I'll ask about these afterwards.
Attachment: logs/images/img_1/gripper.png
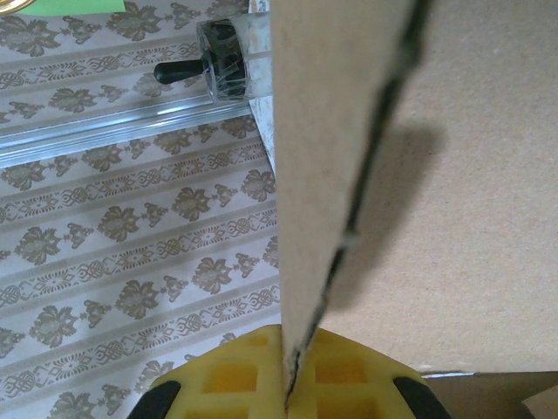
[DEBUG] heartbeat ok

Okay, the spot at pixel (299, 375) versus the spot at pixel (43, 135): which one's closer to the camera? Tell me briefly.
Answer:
I'd say the spot at pixel (299, 375).
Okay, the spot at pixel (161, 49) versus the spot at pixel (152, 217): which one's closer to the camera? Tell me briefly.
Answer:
The spot at pixel (161, 49) is closer to the camera.
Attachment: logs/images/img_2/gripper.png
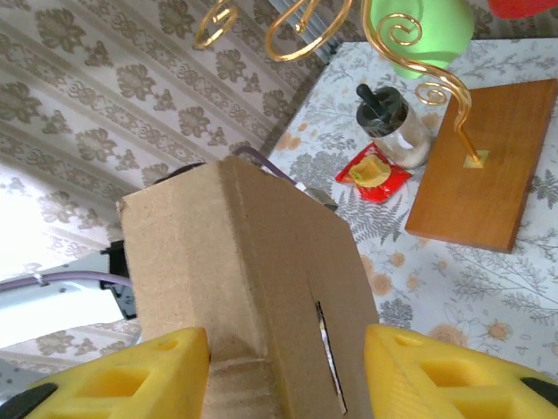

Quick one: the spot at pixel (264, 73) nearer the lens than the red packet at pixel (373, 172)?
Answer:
nope
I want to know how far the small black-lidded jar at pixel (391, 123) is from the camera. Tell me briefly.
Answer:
About 0.427m.
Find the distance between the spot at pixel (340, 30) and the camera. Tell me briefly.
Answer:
Around 0.750m.
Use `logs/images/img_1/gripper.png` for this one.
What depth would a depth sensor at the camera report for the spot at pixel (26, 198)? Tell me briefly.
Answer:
Depth: 0.605m.
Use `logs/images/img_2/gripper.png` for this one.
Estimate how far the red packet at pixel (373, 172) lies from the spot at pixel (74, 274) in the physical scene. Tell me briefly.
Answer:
They're about 0.393m apart.
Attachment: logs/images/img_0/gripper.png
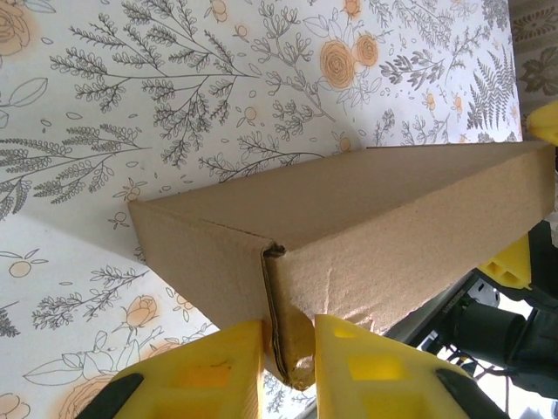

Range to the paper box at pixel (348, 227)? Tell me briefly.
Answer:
Looks like 0.098m.
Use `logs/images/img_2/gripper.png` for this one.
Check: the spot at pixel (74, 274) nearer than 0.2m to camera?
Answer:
nope
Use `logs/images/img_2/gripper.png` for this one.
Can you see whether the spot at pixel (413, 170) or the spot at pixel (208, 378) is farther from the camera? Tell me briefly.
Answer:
The spot at pixel (413, 170) is the more distant one.
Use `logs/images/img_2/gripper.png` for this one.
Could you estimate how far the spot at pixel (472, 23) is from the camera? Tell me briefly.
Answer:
Maybe 0.322m.
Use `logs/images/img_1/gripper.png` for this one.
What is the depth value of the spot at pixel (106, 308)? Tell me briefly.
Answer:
The spot at pixel (106, 308) sits about 0.582m away.
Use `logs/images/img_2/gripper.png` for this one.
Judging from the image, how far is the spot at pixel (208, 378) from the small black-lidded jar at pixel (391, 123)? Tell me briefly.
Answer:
Somewhere around 0.397m.
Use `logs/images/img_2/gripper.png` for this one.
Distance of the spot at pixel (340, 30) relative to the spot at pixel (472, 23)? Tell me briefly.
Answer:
Roughly 0.481m in a straight line.
